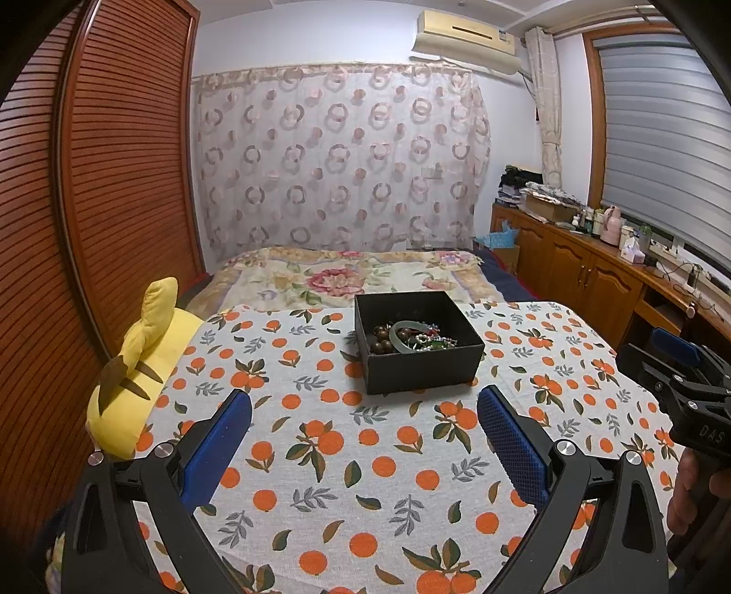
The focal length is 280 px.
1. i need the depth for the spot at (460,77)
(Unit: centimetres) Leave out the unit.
154.5
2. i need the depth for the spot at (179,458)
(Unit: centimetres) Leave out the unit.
6.0
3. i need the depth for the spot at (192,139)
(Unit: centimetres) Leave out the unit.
157.9
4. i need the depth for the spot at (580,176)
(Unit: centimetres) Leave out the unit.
144.6
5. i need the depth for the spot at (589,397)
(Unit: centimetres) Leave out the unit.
27.0
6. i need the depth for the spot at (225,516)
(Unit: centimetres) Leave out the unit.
16.4
